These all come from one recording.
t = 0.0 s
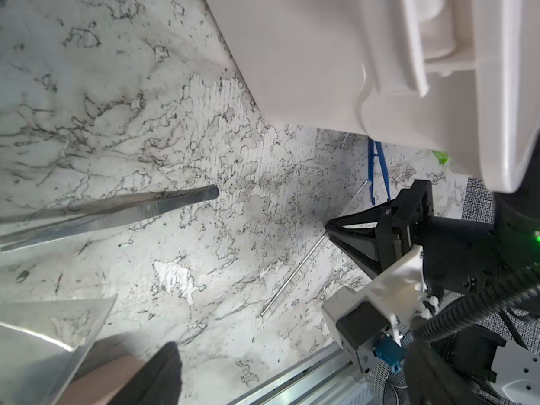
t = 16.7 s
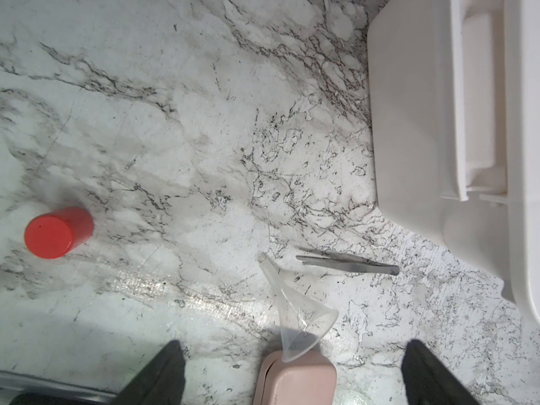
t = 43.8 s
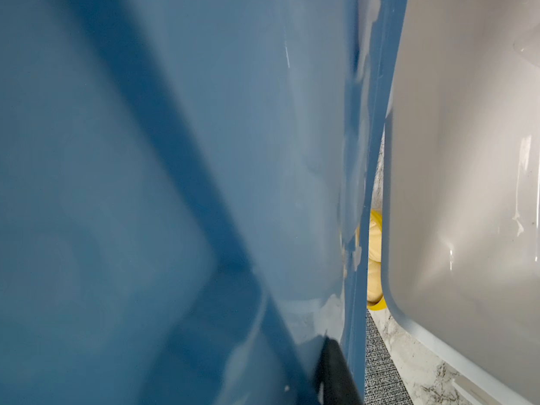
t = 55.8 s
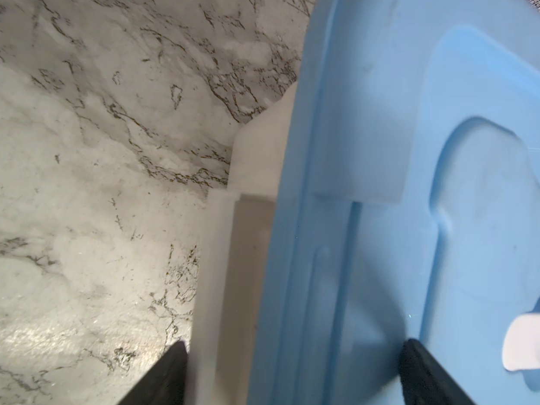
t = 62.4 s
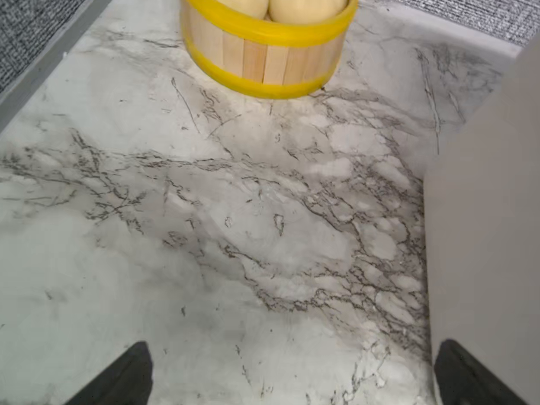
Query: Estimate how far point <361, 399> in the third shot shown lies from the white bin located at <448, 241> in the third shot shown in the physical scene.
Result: 25.4 centimetres
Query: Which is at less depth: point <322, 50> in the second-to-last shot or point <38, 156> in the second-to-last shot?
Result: point <322, 50> in the second-to-last shot
